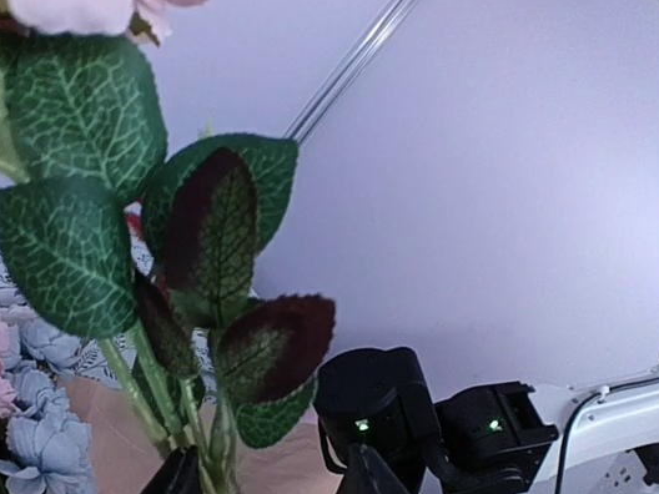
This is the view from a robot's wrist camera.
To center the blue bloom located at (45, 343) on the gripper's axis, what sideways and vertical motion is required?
left 7.0 in / down 4.0 in
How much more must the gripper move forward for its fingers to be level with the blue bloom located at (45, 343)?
approx. 6.7 in
